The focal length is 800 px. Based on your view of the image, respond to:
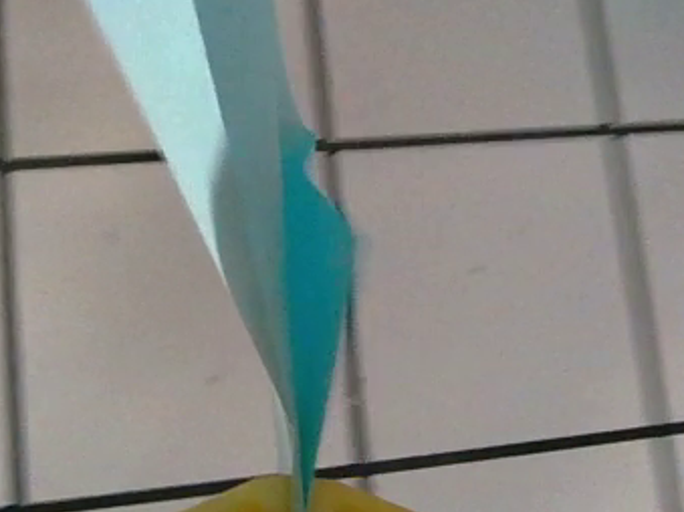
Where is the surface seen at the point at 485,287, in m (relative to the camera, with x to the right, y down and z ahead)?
(0.045, 0.010, 0.260)

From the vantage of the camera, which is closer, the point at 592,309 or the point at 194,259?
the point at 194,259

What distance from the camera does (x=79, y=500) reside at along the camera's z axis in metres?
0.23

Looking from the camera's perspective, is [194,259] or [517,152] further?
[517,152]

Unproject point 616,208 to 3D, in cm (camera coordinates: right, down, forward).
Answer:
(9.1, -1.6, 27.3)

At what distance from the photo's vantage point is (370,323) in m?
0.25

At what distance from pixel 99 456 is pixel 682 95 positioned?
0.23 m

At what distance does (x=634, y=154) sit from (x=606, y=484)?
10.9 cm

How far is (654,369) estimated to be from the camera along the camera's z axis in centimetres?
26.9

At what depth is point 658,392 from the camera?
268mm

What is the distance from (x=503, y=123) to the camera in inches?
10.54

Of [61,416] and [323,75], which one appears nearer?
[61,416]

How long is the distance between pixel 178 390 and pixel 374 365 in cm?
6.0

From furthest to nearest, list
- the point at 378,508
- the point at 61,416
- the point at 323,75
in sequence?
the point at 323,75, the point at 61,416, the point at 378,508

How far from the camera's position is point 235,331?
240mm

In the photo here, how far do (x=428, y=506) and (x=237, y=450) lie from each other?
0.06 m

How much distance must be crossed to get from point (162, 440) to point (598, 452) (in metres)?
0.14

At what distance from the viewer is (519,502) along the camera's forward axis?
253 mm

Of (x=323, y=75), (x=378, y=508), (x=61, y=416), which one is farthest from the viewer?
(x=323, y=75)

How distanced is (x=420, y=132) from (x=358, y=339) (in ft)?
0.23

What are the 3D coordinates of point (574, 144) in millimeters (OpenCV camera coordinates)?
(77, -38, 273)

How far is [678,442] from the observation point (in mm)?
268

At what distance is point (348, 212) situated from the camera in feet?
0.83
